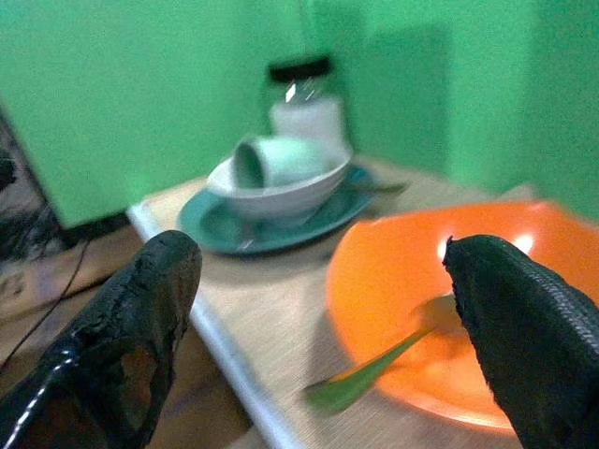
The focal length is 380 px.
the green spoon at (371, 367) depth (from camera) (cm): 18.5
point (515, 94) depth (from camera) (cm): 33.6
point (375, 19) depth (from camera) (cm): 44.7
